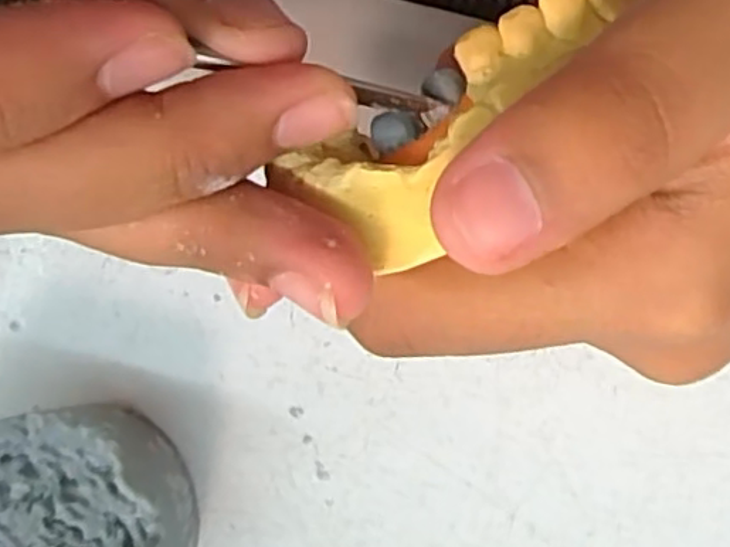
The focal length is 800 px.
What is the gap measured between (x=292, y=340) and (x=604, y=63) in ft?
0.364

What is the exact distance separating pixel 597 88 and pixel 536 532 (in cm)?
11.1

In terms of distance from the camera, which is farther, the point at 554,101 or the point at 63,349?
the point at 63,349

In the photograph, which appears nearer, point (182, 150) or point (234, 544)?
point (182, 150)

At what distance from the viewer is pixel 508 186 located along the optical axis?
9.3 cm

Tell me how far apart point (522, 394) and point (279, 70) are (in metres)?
0.102

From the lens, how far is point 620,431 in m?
0.171

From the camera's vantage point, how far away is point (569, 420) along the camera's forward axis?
0.172m

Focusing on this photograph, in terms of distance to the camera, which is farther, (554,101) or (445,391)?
(445,391)

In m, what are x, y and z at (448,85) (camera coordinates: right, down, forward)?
(0.013, -0.027, 0.113)

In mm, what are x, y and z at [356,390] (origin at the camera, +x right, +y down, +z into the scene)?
(-1, 26, 181)

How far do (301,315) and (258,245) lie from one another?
8.5cm

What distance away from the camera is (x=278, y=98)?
0.100 meters

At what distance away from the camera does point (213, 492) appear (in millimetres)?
181

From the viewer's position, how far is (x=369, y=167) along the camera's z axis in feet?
0.352

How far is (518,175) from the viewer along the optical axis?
93 millimetres

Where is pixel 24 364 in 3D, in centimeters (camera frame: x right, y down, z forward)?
(-7.5, 2.0, 19.3)

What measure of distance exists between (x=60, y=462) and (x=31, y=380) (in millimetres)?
23

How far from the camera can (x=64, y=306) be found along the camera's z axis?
194 mm

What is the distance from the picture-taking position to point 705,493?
0.547 feet
